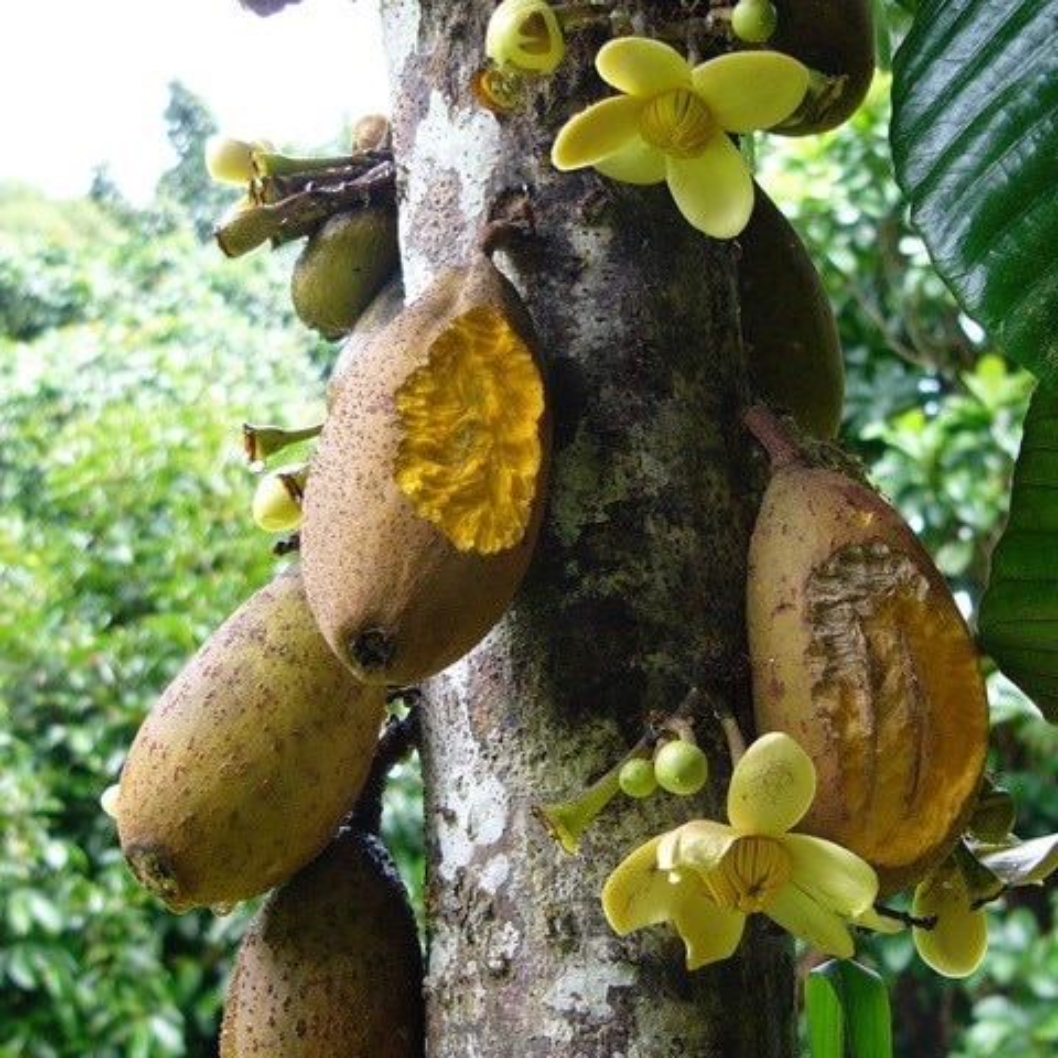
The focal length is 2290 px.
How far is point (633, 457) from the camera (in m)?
0.78
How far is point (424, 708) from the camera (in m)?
0.81
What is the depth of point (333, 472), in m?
0.73
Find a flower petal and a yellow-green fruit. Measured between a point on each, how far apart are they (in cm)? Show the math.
Flower petal: pixel (750, 89), depth: about 73.1 cm
Yellow-green fruit: pixel (862, 664), depth: about 71.0 cm
Offset across the image: about 18.5 cm
Depth offset = 73.1 - 71.0 = 2.1 cm
Distance = sqrt(offset across the image^2 + depth offset^2) = sqrt(18.5^2 + 2.1^2) = 18.6 cm
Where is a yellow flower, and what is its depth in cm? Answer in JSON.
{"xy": [748, 867], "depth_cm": 69.0}
